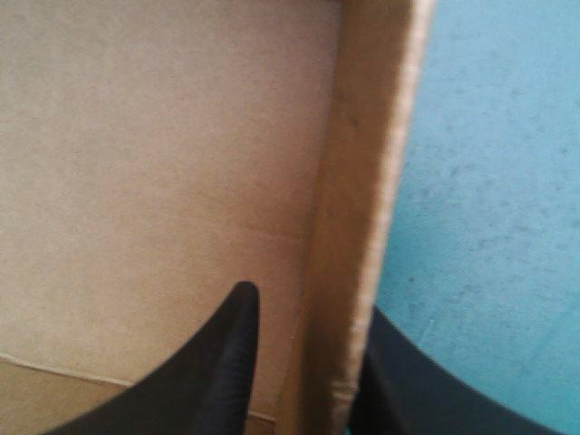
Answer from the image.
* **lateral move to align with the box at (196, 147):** 4 cm to the left
